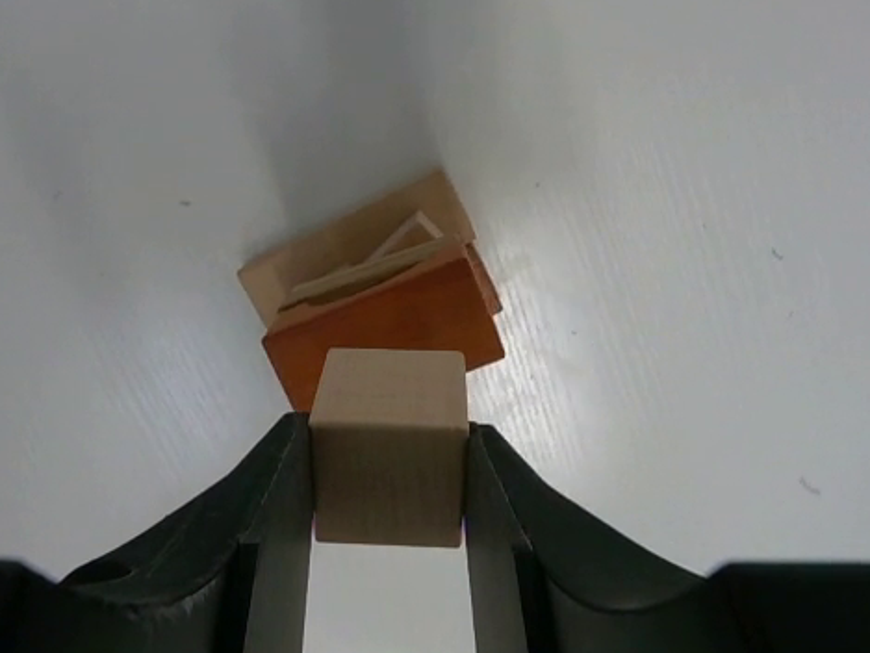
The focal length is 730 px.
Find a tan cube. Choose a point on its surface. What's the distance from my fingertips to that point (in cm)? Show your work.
Where the fingertips would meet: at (385, 436), depth ≈ 14.9 cm
Tan cube: at (392, 409), depth ≈ 13.7 cm
Ahead = object depth − fingertip depth = 13.7 − 14.9 = -1.2 cm
Right of the fingertips ≈ 0.1 cm
Down from the fingertips ≈ -0.7 cm
Total distance = √(ahead² + right² + down²) = √((-1.2)² + 0.1² + (-0.7)²) = 1.4 cm
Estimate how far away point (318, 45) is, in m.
0.271
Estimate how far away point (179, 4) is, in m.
0.269
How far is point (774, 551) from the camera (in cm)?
32.5
